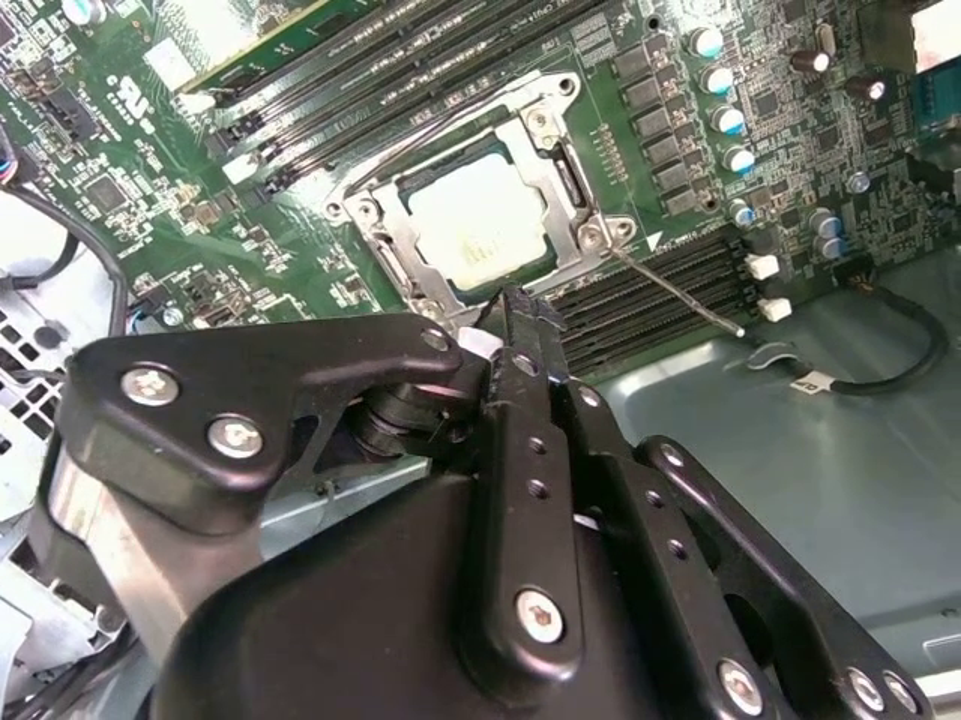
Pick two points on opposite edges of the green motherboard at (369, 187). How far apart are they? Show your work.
Physical span: about 32.4 cm
Opposite edges: (38, 187), (916, 187)
Apparent span = 916 - 38 = 878 px
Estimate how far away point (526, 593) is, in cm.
6.7
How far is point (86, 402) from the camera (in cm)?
6.5
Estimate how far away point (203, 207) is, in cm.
22.2
